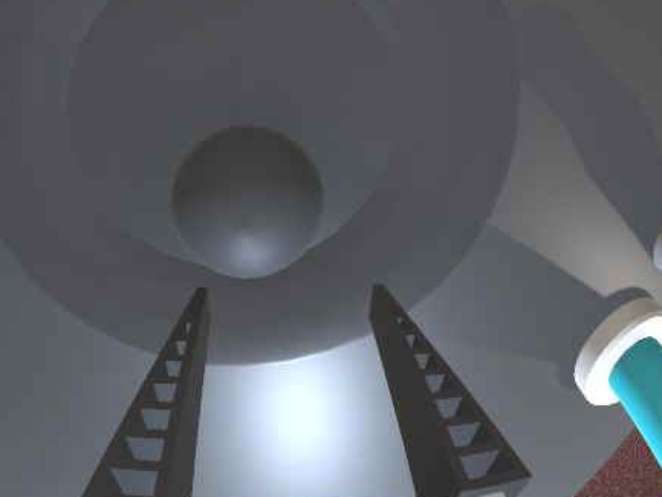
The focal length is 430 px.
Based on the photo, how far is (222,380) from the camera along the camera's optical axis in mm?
237

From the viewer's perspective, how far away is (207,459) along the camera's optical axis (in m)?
0.273

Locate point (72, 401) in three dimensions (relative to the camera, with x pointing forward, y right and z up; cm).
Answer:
(23.4, -16.8, -10.2)

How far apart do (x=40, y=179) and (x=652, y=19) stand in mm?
322

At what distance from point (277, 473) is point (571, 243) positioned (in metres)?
0.253

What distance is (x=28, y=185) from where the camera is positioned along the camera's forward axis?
0.158 m

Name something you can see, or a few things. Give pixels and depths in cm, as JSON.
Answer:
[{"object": "ball", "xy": [246, 201], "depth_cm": 12.8}]

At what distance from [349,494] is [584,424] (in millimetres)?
219

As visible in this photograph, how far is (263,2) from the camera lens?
5.82 inches

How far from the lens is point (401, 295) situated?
20.6 centimetres

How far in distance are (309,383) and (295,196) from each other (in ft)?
0.481

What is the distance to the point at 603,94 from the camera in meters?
0.186

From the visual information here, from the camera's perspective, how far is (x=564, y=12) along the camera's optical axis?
0.541 feet

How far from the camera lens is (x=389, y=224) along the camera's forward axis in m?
0.194

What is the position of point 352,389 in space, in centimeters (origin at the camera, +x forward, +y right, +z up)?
(25.3, 1.4, -8.5)
